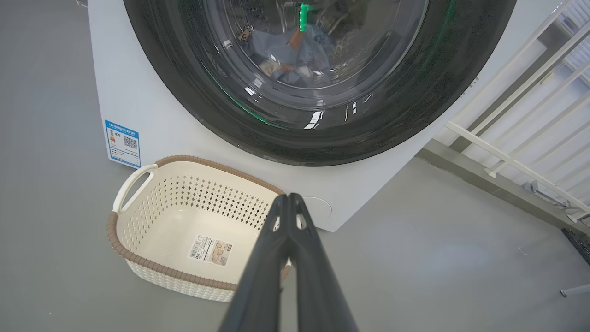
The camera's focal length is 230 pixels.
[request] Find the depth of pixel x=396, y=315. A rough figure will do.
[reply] About 52 centimeters
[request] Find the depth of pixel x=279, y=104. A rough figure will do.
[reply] About 37 centimeters
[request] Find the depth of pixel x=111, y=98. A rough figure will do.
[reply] About 39 centimeters
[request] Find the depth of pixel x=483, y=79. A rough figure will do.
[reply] About 33 centimeters
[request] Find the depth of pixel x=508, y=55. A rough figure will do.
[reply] About 30 centimeters
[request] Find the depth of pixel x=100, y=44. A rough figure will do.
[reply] About 33 centimeters
